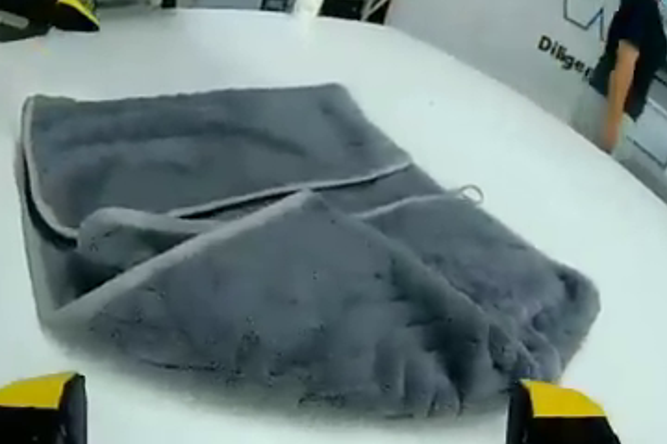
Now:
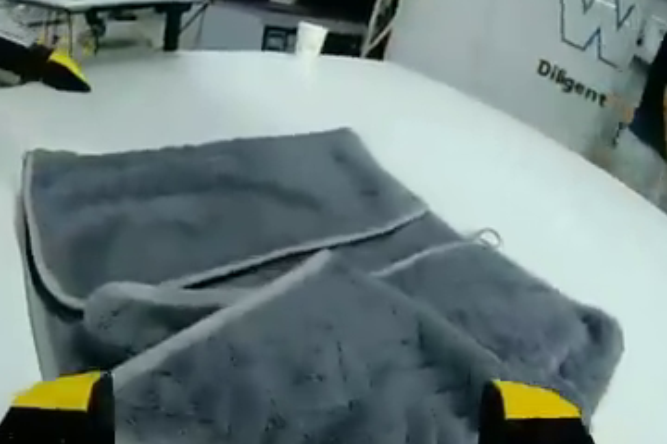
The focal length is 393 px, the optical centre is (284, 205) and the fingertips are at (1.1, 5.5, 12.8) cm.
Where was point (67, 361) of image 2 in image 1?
[61, 288]
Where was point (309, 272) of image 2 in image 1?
[289, 207]
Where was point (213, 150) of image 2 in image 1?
[205, 100]
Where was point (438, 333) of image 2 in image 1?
[408, 269]
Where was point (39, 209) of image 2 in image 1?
[38, 150]
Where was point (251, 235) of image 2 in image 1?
[238, 177]
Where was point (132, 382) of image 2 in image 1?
[118, 297]
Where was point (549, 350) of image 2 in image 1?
[521, 300]
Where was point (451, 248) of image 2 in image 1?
[432, 200]
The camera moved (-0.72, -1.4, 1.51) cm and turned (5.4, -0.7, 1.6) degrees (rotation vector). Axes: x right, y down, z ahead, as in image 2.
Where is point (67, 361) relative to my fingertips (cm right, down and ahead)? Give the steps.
Match in image 1: (61, 288)
Lens distortion: too large to triangulate
Depth by eye ≈ 15.2 cm
Right of the camera ≈ -10.1 cm
Down from the camera ≈ 7.3 cm
From the fingertips = (right, down, depth) − fingertips = (-10.1, 7.3, 15.2) − (1.1, 5.5, 12.8) = (-11.2, 1.8, 2.4) cm
Between the fingers? no
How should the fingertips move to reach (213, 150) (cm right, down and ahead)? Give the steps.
Match in image 1: (205, 100)
Lens distortion: too large to triangulate
Depth by eye ≈ 35.2 cm
Right of the camera ≈ -6.5 cm
Down from the camera ≈ -5.0 cm
From the fingertips = (right, down, depth) − fingertips = (-6.5, -5.0, 35.2) − (1.1, 5.5, 12.8) = (-7.6, -10.5, 22.4) cm
Between the fingers? no
